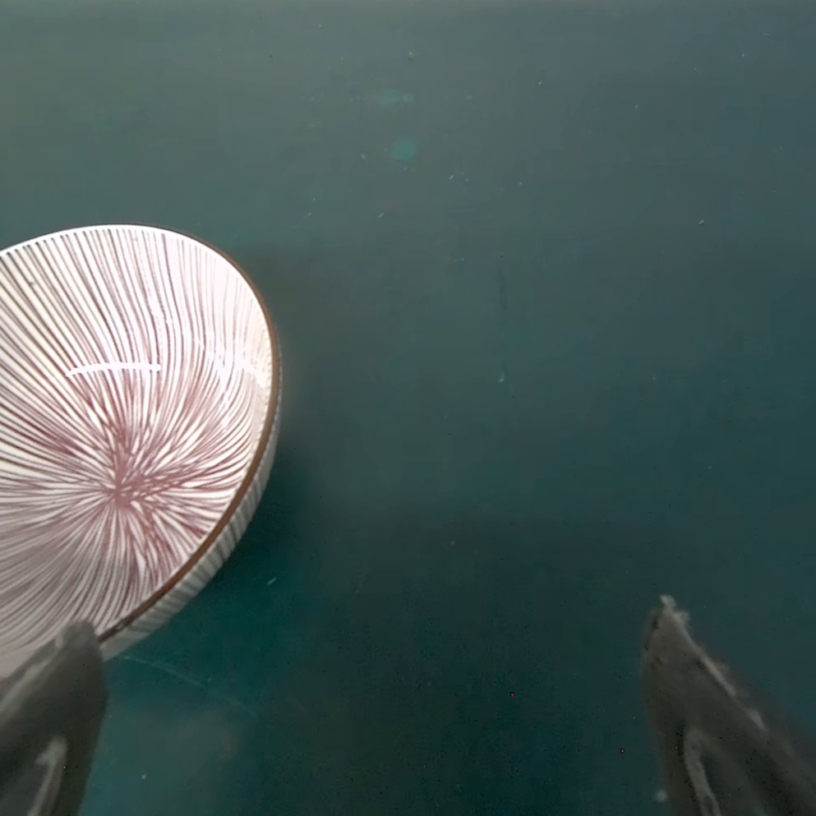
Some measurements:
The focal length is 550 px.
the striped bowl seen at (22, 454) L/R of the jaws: Left.
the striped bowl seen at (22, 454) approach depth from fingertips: 83 mm.
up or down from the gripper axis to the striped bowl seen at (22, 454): Down.
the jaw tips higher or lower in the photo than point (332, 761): Higher.
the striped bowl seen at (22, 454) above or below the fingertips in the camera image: Above.
